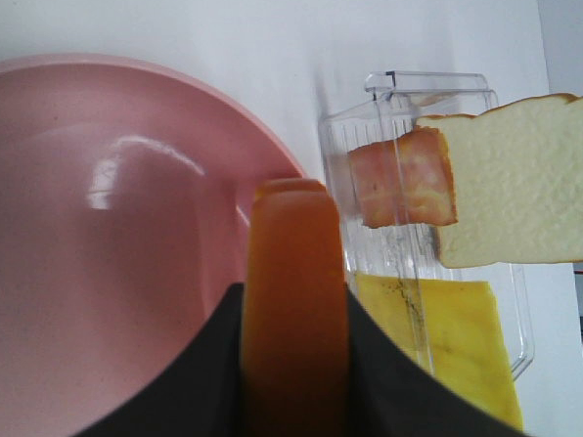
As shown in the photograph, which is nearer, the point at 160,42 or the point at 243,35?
the point at 160,42

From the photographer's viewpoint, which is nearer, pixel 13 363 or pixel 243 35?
pixel 13 363

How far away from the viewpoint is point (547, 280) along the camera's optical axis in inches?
20.42

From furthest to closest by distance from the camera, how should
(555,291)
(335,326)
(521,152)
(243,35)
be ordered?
1. (555,291)
2. (521,152)
3. (243,35)
4. (335,326)

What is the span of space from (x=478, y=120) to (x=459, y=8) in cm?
14.7

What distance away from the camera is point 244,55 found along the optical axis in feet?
0.769

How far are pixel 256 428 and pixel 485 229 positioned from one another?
277 mm

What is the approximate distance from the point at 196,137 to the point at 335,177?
0.103 meters

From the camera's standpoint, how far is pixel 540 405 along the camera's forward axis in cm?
48.4

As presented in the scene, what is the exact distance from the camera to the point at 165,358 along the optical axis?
195mm

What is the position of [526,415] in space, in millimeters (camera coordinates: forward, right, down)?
(460, 215, 180)

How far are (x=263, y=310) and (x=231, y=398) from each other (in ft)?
0.049

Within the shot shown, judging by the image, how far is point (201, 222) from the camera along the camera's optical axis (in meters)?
0.206

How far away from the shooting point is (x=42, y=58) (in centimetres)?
14.0

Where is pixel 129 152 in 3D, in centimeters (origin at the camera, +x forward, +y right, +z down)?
(18.3, -6.2, -2.5)

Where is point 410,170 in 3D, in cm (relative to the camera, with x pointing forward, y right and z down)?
(22.9, 5.6, -2.3)

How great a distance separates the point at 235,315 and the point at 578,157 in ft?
0.859

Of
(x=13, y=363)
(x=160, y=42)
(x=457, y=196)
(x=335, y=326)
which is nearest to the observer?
(x=335, y=326)

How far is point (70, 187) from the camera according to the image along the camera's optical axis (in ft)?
0.556

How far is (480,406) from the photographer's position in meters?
0.234

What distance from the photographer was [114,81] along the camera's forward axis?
162 millimetres

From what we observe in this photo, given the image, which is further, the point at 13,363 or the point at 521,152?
the point at 521,152

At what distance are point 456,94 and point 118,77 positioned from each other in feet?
0.702
